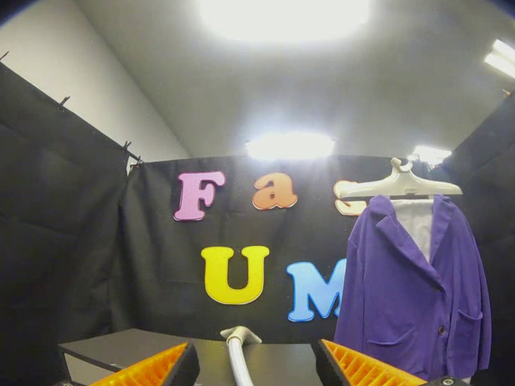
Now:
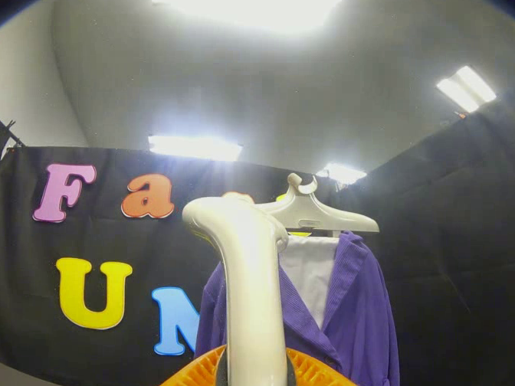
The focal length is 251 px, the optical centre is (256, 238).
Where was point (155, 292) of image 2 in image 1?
[289, 268]
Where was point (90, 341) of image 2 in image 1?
[226, 317]
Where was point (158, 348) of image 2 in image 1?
[291, 315]
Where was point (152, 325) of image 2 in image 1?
[287, 296]
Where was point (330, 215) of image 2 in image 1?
[425, 184]
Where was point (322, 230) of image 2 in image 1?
[421, 195]
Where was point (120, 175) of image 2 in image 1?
[245, 176]
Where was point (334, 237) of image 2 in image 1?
[430, 199]
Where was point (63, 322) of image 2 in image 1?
[207, 301]
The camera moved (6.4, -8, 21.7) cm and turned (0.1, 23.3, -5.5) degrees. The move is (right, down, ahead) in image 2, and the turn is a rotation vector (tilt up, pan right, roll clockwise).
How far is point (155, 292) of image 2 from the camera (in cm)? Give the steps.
Same point in image 1: (289, 268)
Lens distortion: too large to triangulate
Depth: about 86.3 cm
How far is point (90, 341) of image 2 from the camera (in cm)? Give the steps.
Same point in image 1: (226, 317)
Lens distortion: too large to triangulate
Depth: about 68.4 cm
